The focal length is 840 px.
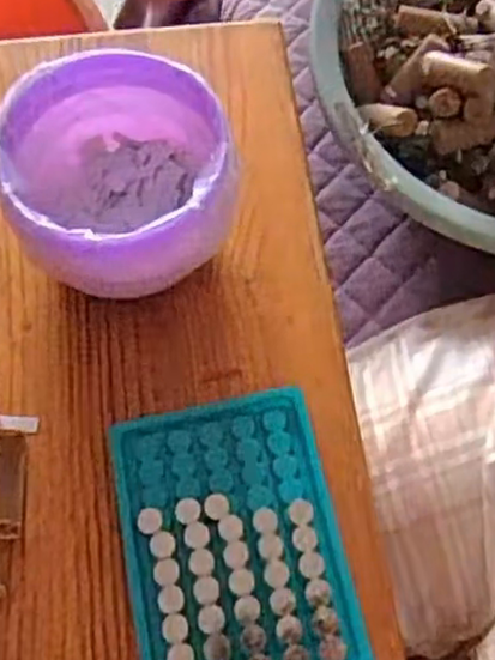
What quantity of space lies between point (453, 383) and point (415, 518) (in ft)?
0.237

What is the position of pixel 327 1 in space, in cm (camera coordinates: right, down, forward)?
(5.0, -20.6, 50.2)

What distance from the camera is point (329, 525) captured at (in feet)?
1.305

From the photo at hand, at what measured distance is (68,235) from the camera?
0.361 meters

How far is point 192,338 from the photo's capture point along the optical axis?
44.1 centimetres

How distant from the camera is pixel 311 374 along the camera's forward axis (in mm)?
428

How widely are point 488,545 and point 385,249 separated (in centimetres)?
21.7

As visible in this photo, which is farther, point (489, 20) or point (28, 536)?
point (489, 20)

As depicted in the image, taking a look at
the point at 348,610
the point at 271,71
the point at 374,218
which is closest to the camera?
the point at 348,610

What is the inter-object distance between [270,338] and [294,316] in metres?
0.017

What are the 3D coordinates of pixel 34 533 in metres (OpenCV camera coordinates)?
(-0.096, 0.090, 0.396)

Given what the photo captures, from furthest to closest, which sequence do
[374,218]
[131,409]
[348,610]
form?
1. [374,218]
2. [131,409]
3. [348,610]

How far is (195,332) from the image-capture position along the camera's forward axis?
442 mm

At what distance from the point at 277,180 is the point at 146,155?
0.254 feet

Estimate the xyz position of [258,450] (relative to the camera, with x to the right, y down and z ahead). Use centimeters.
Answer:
(0.5, 5.6, 41.2)

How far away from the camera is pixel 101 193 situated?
1.479 feet

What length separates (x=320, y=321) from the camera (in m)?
0.436

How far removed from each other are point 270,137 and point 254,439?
18.1 centimetres

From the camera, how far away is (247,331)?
439 mm

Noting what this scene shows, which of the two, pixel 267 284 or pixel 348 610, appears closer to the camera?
pixel 348 610

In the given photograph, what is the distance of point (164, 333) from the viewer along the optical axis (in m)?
0.443

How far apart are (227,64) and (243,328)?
0.558 feet

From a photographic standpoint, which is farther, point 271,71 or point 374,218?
point 374,218
